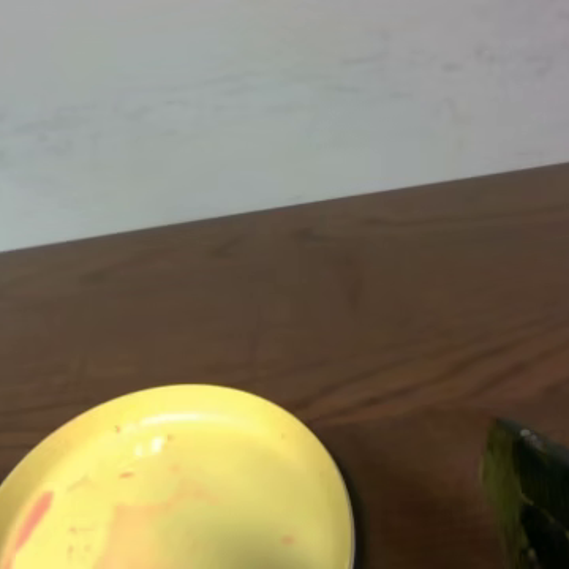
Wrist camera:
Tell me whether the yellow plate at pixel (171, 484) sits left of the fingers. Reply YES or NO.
YES
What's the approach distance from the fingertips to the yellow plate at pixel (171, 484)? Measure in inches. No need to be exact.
~6 inches
